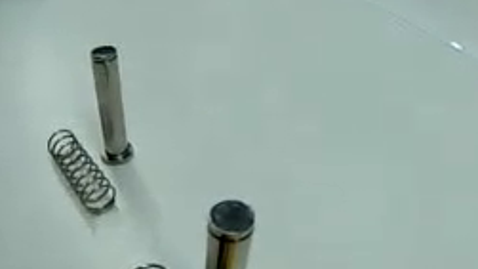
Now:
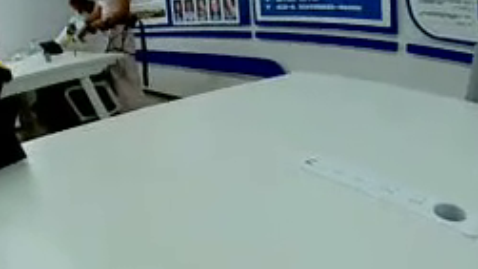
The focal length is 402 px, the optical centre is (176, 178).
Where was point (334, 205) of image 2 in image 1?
[387, 30]
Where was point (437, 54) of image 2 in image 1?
out of view
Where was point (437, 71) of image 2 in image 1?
out of view
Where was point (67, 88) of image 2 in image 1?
out of view
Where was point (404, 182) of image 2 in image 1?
[459, 34]
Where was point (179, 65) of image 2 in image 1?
out of view
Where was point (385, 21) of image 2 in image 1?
out of view
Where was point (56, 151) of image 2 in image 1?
out of view
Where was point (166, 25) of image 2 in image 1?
out of view
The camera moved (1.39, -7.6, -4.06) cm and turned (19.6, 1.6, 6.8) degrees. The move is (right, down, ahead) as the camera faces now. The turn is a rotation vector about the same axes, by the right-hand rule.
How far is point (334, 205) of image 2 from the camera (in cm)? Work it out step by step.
In image 1: (387, 30)
Lens distortion: too large to triangulate
Depth ≈ 42.2 cm
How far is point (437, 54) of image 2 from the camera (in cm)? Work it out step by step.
In image 1: out of view, so can't triangulate
Depth ≈ 173.8 cm
